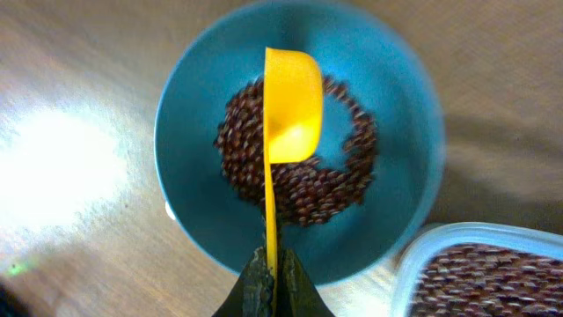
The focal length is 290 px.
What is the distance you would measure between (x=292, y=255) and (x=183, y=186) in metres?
0.131

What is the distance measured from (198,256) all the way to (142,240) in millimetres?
68

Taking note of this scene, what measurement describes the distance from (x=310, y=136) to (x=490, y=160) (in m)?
0.181

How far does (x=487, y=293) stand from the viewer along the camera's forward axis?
8.44 inches

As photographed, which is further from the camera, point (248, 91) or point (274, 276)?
point (248, 91)

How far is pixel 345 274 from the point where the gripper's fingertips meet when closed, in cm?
8.8

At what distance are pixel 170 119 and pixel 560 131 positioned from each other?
11.52 inches

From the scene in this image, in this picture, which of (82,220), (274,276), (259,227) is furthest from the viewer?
(82,220)

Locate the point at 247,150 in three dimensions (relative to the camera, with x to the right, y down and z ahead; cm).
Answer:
(-2.5, -0.6, 22.7)

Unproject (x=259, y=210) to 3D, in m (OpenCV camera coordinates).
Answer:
(-0.016, 0.043, 0.234)

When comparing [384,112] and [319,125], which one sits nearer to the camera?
[319,125]

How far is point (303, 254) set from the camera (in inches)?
7.91

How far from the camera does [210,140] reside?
0.228 m

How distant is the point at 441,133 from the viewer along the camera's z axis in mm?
239

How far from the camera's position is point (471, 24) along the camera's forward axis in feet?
0.741

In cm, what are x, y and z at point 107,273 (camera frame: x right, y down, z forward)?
(-20.0, 13.4, 33.0)

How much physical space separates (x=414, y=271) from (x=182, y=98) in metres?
0.191

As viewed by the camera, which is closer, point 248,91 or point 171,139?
point 171,139

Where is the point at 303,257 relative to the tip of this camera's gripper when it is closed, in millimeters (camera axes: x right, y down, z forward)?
(17, 34, 102)

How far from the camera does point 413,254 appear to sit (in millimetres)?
189

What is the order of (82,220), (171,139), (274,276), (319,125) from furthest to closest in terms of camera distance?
(82,220) → (171,139) → (319,125) → (274,276)

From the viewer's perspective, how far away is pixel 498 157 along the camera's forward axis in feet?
0.760

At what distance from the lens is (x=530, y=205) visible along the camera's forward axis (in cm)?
23.0

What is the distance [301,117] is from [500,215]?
0.688 ft

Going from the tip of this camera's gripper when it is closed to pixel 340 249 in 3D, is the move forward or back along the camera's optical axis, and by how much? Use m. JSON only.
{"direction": "forward", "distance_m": 0.097}

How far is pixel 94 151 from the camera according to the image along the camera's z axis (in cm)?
31.5

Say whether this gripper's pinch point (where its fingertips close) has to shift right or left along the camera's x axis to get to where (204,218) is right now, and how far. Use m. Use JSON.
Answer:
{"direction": "left", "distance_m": 0.051}
